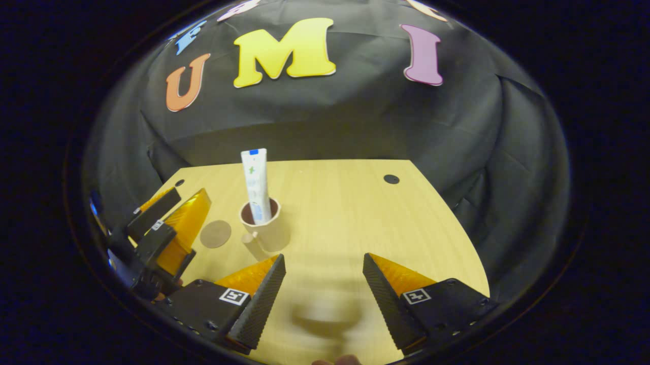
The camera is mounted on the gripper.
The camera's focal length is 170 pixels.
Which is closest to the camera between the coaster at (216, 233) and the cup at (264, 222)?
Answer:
cup
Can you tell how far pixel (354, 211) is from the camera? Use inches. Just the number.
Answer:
15.4
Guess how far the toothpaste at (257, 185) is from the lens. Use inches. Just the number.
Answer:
9.6
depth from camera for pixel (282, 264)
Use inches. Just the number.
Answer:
5.2
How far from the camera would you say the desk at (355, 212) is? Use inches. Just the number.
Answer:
15.2
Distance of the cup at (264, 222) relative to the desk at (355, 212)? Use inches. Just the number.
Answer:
8.6
